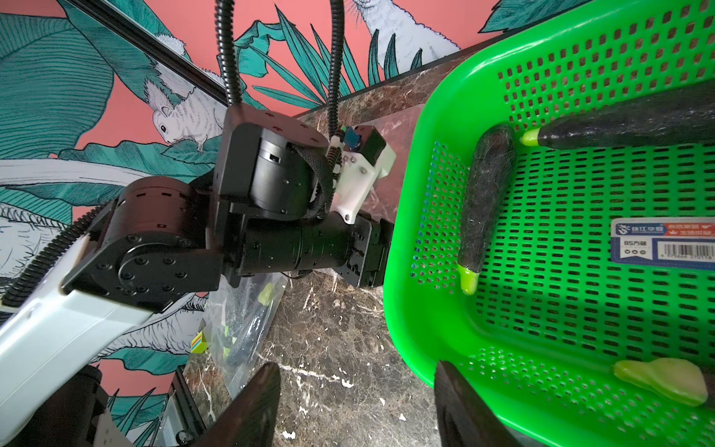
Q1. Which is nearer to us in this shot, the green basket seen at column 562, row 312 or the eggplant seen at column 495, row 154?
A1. The green basket

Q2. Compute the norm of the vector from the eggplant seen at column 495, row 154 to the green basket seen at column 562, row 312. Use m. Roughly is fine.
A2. 0.14 m

